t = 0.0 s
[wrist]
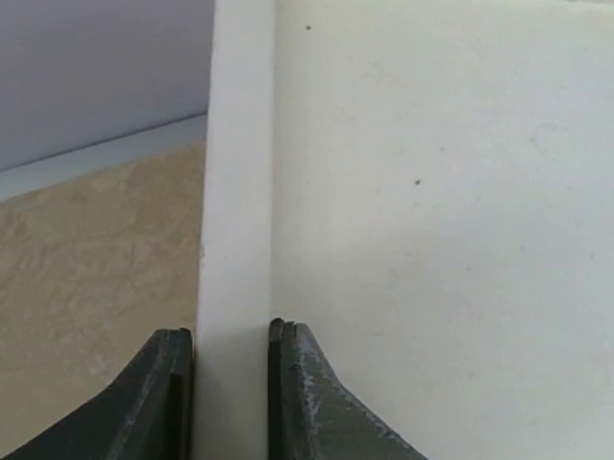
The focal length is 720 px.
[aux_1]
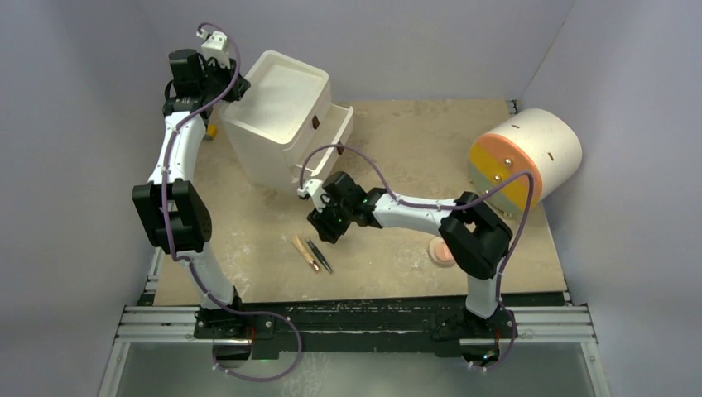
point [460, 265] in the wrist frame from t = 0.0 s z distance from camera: 19 cm
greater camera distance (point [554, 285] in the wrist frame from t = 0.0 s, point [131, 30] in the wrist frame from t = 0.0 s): Point [131, 30] in the wrist frame from t = 0.0 s
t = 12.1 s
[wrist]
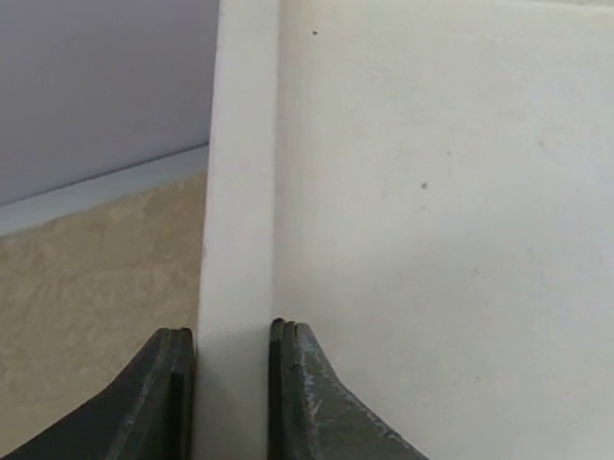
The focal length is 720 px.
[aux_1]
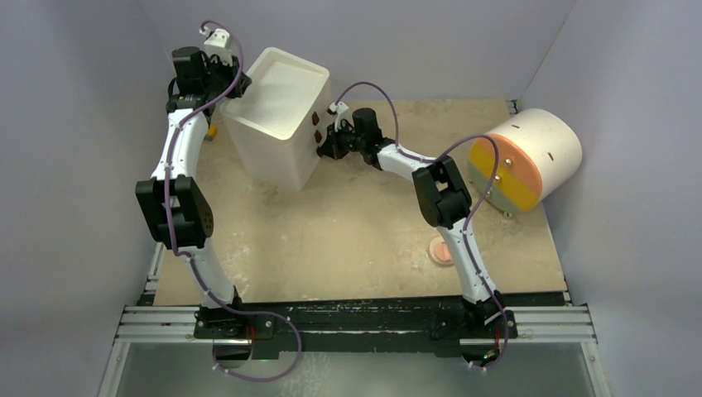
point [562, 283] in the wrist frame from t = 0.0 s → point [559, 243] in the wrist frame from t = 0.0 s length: 1 cm
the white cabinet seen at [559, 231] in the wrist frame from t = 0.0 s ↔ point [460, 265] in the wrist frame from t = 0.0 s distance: 3 cm
